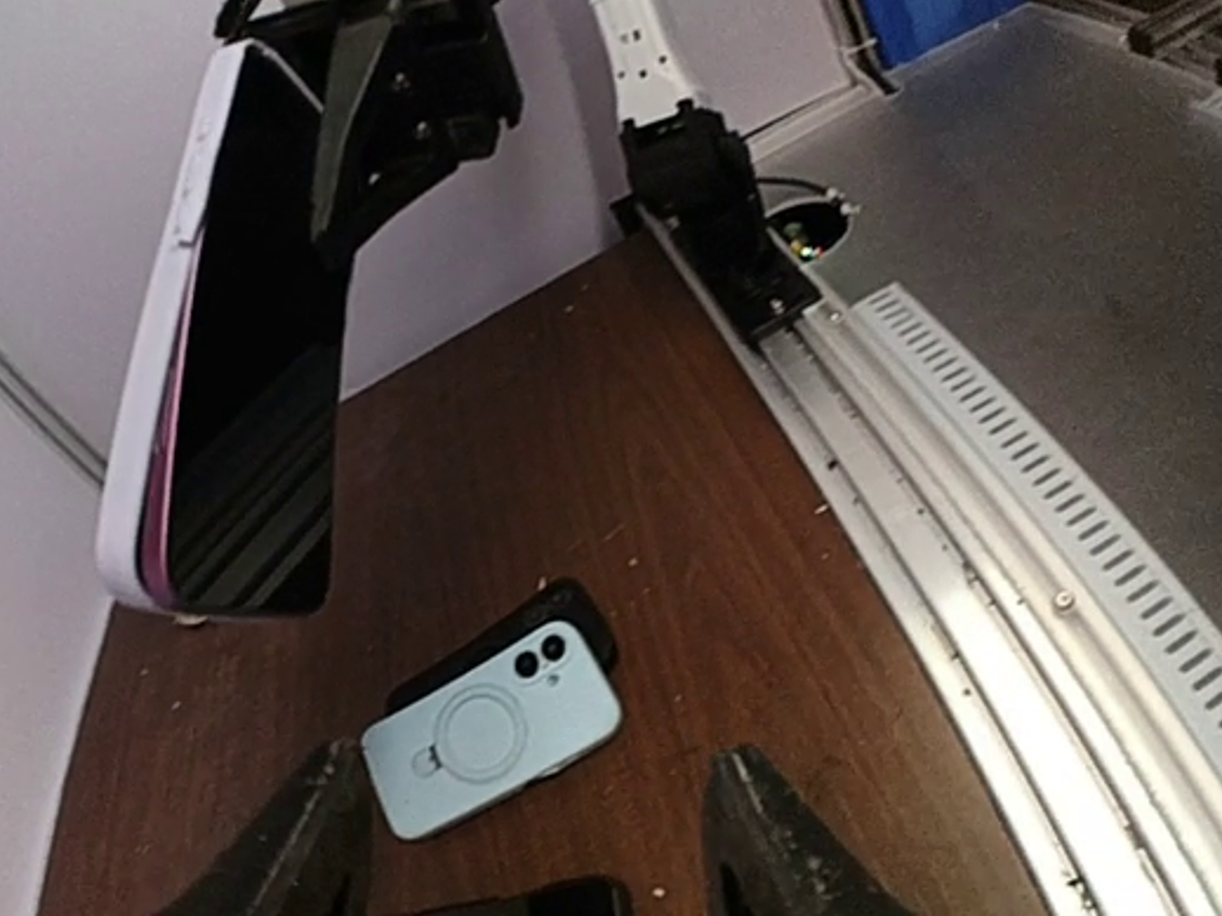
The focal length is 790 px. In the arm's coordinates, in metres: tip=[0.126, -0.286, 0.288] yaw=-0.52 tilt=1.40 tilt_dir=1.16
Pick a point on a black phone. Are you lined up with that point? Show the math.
Black phone: pixel (563, 599)
Spot straight below the gripper: below the picture
Offset right in the picture ≈ -0.131 m
Offset up in the picture ≈ 0.253 m
Picture right, in the arm's axes = (cos(yaw), sin(yaw)) = (cos(-0.52), sin(-0.52)) = (0.868, -0.497)
Picture up, in the arm's axes = (-sin(yaw), cos(yaw)) = (0.497, 0.868)
Move = offset right · picture right + offset up · picture up = -0.131 · (0.868, -0.497) + 0.253 · (0.497, 0.868) = (0.012, 0.285) m
Goal = tip + move = (0.126, -0.286) + (0.012, 0.285) = (0.138, -0.001) m
Distance to move = √(0.012² + 0.285²) = 0.285 m
Lined up (within 0.02 m)? 0.285 ≥ 0.02, so no
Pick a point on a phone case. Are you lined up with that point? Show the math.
Phone case: pixel (538, 705)
Spot straight below the gripper: below the picture
Offset right in the picture ≈ -0.145 m
Offset up in the picture ≈ 0.179 m
Picture right, in the arm's axes = (cos(yaw), sin(yaw)) = (cos(-0.52), sin(-0.52)) = (0.868, -0.497)
Picture up, in the arm's axes = (-sin(yaw), cos(yaw)) = (0.497, 0.868)
Move = offset right · picture right + offset up · picture up = -0.145 · (0.868, -0.497) + 0.179 · (0.497, 0.868) = (-0.037, 0.227) m
Goal = tip + move = (0.126, -0.286) + (-0.037, 0.227) = (0.089, -0.059) m
Distance to move = √((-0.037)² + 0.227²) = 0.230 m
Lined up (within 0.02 m)? 0.230 ≥ 0.02, so no
